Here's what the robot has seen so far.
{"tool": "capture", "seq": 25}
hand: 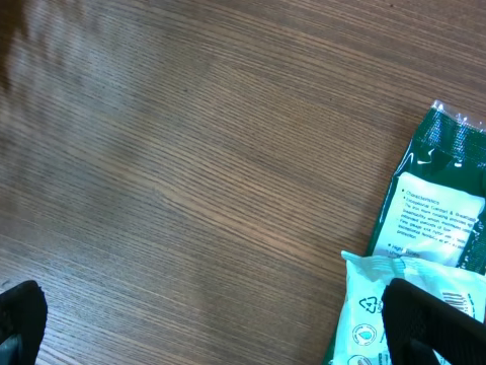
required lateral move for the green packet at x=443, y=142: right
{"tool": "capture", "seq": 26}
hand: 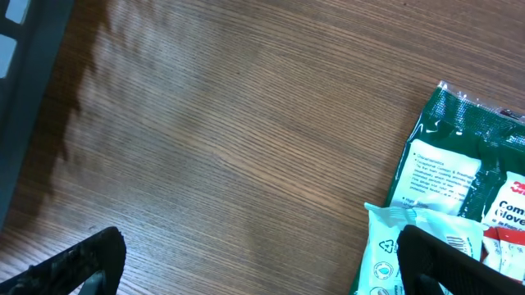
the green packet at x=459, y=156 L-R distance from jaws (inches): right: 5.9
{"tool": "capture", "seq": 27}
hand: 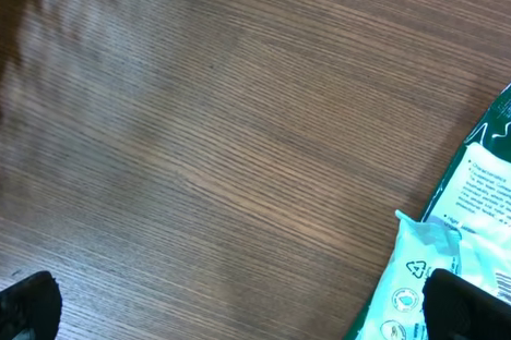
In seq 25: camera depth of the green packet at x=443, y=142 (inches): 8.0
